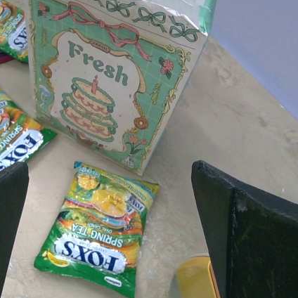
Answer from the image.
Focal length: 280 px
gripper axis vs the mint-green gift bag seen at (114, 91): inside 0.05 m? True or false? False.
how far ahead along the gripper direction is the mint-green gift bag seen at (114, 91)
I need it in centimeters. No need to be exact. I'd say 17 cm.
